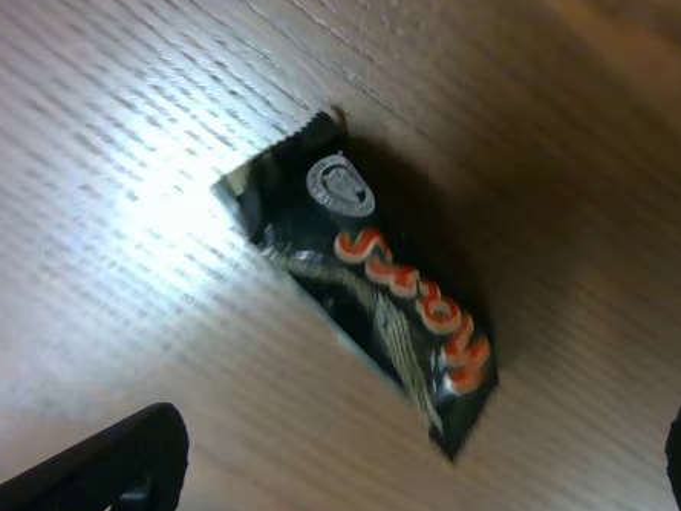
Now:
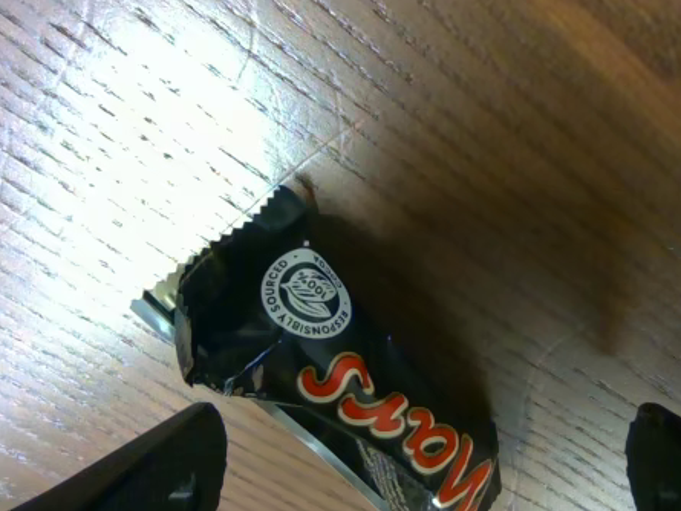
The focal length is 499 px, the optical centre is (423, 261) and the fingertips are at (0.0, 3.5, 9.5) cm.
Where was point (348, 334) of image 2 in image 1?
[372, 219]
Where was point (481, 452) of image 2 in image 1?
[479, 331]
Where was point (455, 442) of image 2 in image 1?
[457, 315]
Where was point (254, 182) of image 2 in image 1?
[299, 112]
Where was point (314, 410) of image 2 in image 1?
[348, 268]
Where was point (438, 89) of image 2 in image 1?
[440, 33]
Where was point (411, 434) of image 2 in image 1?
[422, 299]
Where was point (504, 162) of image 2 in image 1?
[491, 89]
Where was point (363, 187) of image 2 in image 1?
[384, 113]
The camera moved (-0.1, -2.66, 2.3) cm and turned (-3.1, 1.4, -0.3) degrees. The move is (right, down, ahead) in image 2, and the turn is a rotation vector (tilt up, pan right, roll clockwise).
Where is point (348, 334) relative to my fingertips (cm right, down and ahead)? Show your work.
Same point in image 1: (372, 219)
Lens distortion: small
Corrected for the turn = (372, 219) rotated by (3.1, -1.4, 0.3) degrees = (360, 191)
Parallax in y = 191 − 334 = -143 px
Pixels from centre = 191 − 261 = -70 px
Depth = (focal length × move down − pixels from centre × move ahead) / parallax = (499 × (-2.66) − (-70) × 2.3) / (-143) = (-1327.34 − (-161)) / (-143) = -1166.34 / (-143) = 8.2 cm
Right of the camera = (x − centre x) × depth / focal length = (348 − 423) × 8.2 / 499 = -1.2 cm
Down from the camera = (y − centre y) × depth / focal length = (334 − 261) × 8.2 / 499 = 1.2 cm
Offset = (right, down, depth) − fingertips = (-1.2, 1.2, 8.2) − (0.0, 3.5, 9.5) = (-1.2, -2.3, -1.3) cm
If I closed now, would that point be between the fingertips? no
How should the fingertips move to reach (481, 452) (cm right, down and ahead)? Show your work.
Same point in image 1: (479, 331)
Lens distortion: small
Corrected for the turn = (479, 331) rotated by (3.1, -1.4, 0.3) degrees = (466, 304)
Parallax in y = 304 − 452 = -148 px
Pixels from centre = 304 − 261 = 43 px
Depth = (focal length × move down − pixels from centre × move ahead) / parallax = (499 × (-2.66) − 43 × 2.3) / (-148) = (-1327.34 − 98.9) / (-148) = -1426.24 / (-148) = 9.6 cm
Right of the camera = (x − centre x) × depth / focal length = (481 − 423) × 9.6 / 499 = 1.1 cm
Down from the camera = (y − centre y) × depth / focal length = (452 − 261) × 9.6 / 499 = 3.7 cm
Offset = (right, down, depth) − fingertips = (1.1, 3.7, 9.6) − (0.0, 3.5, 9.5) = (1.1, 0.2, 0.1) cm
If I closed now, would that point be between the fingertips? yes
